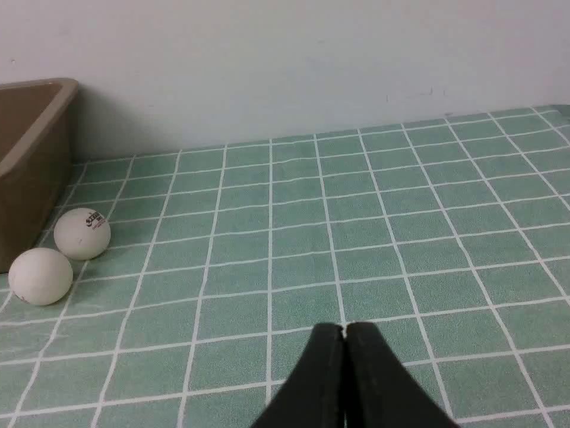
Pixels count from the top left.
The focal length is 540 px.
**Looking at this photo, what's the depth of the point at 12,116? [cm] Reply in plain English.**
The camera is separated from the point at 12,116 by 55.1 cm.

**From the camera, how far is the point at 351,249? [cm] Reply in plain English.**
The camera sees the point at 351,249 at a depth of 40.5 cm.

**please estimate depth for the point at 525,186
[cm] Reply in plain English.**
The point at 525,186 appears at a camera distance of 44.8 cm.

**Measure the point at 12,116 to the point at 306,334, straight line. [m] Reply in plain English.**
The point at 12,116 and the point at 306,334 are 0.389 m apart.

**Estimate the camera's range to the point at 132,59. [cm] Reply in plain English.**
The range from the camera to the point at 132,59 is 54.5 cm.

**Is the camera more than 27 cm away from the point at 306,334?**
Yes.

